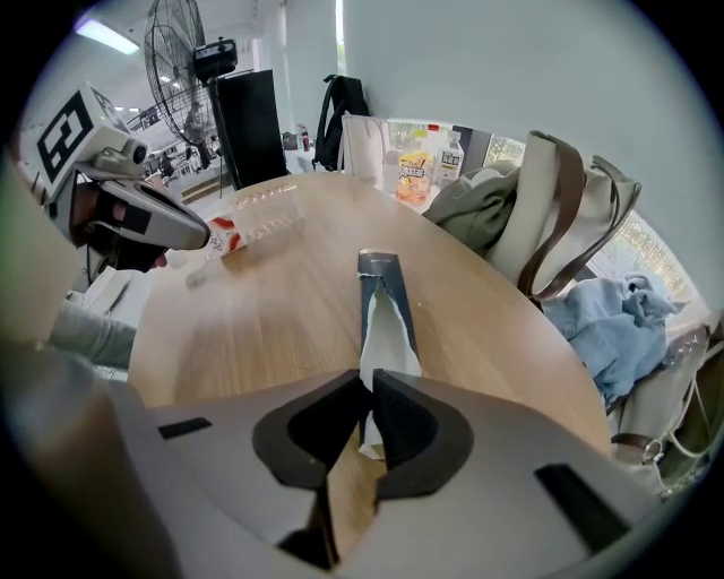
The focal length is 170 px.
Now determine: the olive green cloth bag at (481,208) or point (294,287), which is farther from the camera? olive green cloth bag at (481,208)
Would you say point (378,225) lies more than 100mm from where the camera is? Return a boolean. True
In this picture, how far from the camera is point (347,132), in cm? 39.9
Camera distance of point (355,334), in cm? 14.7
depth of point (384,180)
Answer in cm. 51.3
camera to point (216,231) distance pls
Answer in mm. 185
